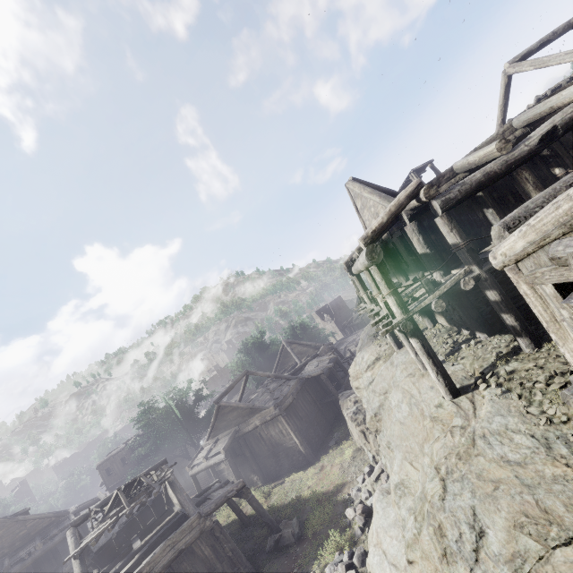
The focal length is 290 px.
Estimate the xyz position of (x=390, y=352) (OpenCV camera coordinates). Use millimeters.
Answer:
(5979, 3772, 16422)

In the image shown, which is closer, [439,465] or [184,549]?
[439,465]

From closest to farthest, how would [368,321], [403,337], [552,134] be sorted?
1. [552,134]
2. [403,337]
3. [368,321]

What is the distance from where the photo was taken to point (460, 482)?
18.1 feet

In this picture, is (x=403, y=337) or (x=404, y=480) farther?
(x=403, y=337)

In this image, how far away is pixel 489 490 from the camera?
5.04 m

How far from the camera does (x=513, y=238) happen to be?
4207 mm

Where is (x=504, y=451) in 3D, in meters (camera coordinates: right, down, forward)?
(4.20, 3.18, 5.52)

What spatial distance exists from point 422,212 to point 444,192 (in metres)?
2.09

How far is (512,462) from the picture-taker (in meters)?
5.22

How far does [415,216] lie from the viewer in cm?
1036

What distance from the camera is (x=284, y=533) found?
14.1 m

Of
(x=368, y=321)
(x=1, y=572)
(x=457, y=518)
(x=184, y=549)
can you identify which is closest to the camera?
(x=457, y=518)

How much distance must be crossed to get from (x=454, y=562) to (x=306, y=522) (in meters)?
12.2

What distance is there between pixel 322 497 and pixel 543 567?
1506cm

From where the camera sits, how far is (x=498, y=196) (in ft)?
32.2

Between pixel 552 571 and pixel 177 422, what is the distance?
37.5 metres

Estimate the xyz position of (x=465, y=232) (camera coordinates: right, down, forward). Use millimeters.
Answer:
(6273, -1902, 10062)

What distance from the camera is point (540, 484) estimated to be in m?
4.59

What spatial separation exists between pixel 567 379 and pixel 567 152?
26.2 feet

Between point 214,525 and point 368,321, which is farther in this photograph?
point 368,321

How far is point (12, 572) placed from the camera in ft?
67.6

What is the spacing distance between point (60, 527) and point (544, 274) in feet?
116
